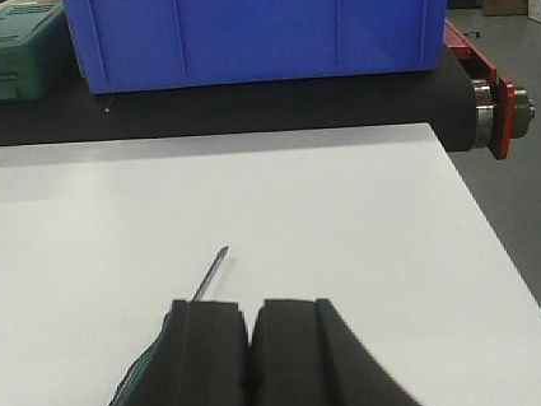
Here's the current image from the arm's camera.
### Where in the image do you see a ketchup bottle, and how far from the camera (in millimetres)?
Not visible

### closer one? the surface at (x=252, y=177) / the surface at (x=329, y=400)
The surface at (x=329, y=400)

